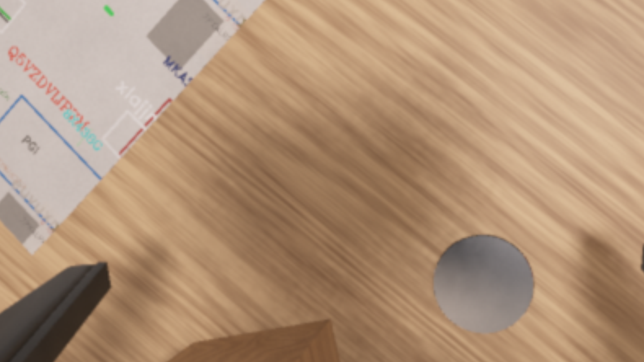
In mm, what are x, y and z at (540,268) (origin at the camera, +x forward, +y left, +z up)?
(149, -48, -19)

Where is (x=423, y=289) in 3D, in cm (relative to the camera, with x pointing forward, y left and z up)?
(15.5, -2.3, -2.5)

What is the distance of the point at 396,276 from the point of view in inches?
6.16

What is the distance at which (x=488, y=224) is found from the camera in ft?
0.49

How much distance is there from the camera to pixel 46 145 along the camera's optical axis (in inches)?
6.86

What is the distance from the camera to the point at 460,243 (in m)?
0.15

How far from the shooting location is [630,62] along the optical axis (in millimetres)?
141

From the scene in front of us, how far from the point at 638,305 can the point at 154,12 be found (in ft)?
0.42

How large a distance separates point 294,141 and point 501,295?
58 mm

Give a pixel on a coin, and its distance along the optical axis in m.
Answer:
[483,284], 0.150 m

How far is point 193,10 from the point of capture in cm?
16.2

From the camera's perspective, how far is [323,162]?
15.8 centimetres

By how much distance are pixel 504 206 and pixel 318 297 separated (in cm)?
4.8

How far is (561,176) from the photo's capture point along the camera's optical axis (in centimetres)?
14.6
